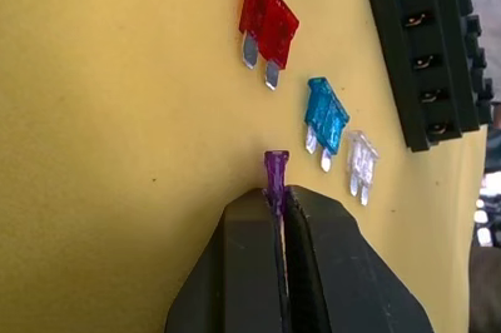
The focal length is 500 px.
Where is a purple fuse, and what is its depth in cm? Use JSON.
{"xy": [276, 159], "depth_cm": 9.8}
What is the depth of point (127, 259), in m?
0.072
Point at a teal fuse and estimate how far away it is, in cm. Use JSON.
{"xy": [326, 119], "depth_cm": 13.0}
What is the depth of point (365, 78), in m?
0.170
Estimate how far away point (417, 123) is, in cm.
20.1
